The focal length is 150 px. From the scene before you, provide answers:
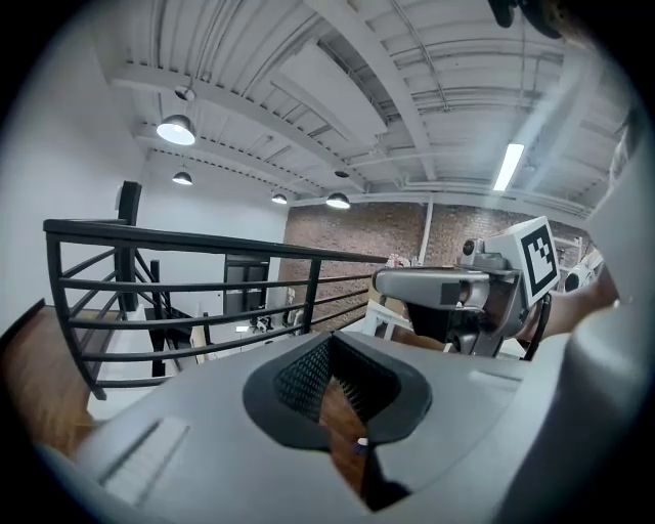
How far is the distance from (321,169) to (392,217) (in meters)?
2.380

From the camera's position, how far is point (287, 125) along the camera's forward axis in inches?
86.39

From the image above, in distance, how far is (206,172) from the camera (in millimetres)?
4106

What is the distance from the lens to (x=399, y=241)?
3.662 meters

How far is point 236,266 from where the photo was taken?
5770 millimetres

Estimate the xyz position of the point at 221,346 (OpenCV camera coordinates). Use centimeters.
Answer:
(-59.2, 50.4, 68.1)

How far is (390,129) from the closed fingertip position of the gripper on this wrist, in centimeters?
300.6

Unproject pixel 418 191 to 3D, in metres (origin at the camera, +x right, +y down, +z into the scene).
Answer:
(2.158, -1.543, 3.264)

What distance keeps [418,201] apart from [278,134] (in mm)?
3324

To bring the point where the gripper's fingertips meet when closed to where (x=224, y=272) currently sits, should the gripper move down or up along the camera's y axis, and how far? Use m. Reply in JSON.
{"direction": "down", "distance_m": 0.603}

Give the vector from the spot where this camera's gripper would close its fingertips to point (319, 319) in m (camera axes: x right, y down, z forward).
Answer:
(-0.082, 0.496, 1.149)

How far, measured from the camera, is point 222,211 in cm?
484.4

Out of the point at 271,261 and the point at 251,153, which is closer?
the point at 251,153

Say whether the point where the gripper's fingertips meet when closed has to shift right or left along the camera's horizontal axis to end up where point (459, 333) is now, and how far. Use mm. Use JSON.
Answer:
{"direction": "right", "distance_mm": 131}

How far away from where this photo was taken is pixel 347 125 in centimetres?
175.1

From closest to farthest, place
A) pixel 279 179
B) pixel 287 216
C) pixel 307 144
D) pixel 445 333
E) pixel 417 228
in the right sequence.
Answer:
pixel 445 333 → pixel 307 144 → pixel 417 228 → pixel 279 179 → pixel 287 216

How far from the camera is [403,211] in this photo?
3.617 metres

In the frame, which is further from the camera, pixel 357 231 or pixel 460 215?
pixel 357 231

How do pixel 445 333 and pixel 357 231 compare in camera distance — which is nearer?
pixel 445 333

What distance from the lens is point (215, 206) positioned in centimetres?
462.8

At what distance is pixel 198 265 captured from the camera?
4.491 m

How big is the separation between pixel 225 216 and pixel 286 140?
4.022 m

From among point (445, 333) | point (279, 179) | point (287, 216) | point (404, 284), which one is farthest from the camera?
point (287, 216)

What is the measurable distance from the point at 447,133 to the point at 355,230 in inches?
130.48

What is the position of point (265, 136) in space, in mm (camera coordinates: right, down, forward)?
(-1358, -2577, 2705)

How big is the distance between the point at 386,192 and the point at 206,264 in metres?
6.337

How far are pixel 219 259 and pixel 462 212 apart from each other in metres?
7.472
